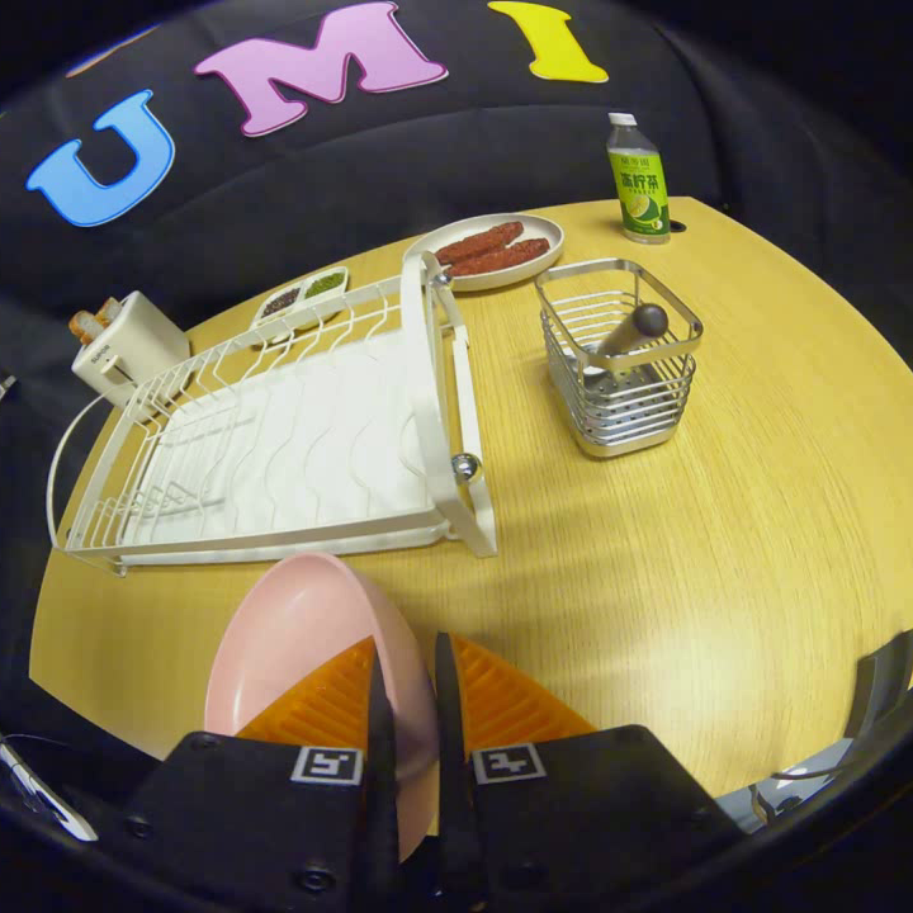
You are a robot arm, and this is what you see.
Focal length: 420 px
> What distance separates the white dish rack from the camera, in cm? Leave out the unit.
34.2
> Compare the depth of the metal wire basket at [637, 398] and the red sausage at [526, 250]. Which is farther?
red sausage
